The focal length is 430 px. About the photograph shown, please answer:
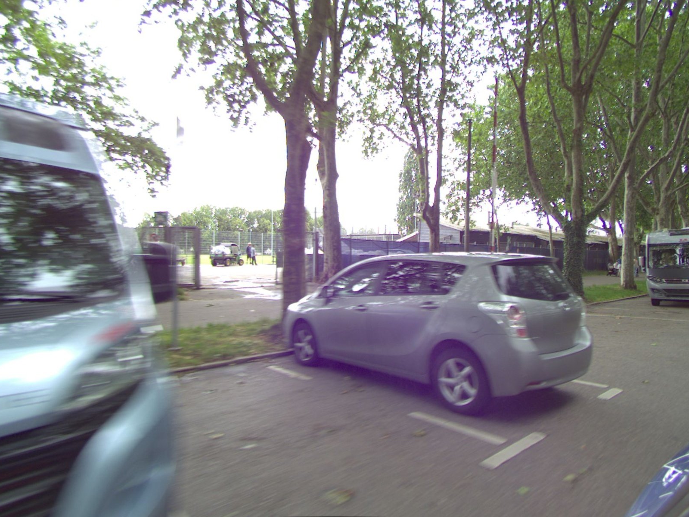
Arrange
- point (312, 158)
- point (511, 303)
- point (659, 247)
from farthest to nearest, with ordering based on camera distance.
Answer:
point (659, 247), point (312, 158), point (511, 303)

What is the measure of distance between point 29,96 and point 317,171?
16.2 metres

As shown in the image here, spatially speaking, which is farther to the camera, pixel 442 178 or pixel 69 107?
pixel 442 178

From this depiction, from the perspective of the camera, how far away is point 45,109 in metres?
2.78

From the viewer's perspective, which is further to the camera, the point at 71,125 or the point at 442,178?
the point at 442,178

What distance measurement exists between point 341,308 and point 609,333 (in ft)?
21.9

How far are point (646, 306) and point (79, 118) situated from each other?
16.9 meters

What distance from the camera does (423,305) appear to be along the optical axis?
471 centimetres

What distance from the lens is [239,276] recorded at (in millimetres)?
22171

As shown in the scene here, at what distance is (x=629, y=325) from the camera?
10.4m

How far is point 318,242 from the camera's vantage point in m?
19.0

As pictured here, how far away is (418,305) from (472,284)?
27.8 inches

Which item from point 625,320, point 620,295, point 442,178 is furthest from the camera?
point 442,178

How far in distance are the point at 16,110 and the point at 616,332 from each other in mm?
10595

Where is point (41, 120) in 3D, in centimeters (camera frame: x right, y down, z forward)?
(-192, -84, 265)

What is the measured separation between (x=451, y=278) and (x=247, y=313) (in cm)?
697

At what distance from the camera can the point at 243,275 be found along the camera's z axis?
2317 cm

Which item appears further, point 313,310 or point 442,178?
point 442,178

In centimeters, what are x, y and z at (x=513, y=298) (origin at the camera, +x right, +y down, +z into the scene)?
(159, 37, 407)

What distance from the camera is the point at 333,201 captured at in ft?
58.6

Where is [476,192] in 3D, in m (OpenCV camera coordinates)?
(8.02, -3.89, 26.24)

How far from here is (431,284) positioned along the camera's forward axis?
4692mm

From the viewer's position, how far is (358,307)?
18.1ft
